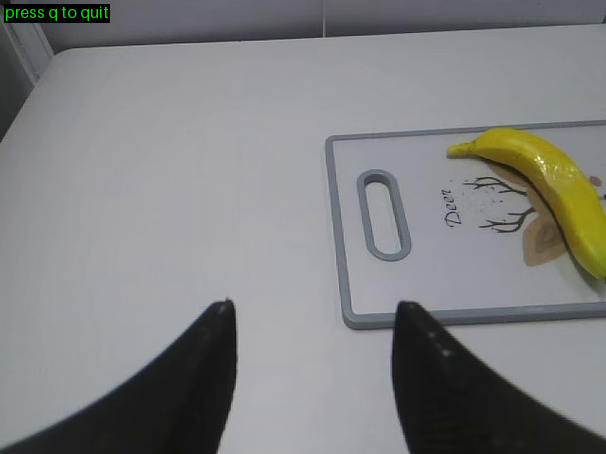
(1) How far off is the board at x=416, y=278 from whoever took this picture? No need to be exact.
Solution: 39 centimetres
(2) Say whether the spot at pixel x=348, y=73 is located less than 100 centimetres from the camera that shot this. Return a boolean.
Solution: True
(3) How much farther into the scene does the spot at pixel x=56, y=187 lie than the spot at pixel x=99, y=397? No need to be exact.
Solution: 15 centimetres
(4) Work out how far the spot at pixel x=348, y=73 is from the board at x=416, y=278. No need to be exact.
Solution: 32 centimetres
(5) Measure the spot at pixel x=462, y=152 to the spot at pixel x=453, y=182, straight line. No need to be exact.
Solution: 4 centimetres
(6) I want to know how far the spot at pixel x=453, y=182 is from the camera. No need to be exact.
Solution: 46 centimetres
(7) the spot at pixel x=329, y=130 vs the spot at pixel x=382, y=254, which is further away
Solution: The spot at pixel x=329, y=130
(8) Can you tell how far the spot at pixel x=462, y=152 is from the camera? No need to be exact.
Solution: 48 centimetres
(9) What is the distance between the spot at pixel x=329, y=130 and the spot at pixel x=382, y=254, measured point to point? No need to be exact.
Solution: 19 centimetres
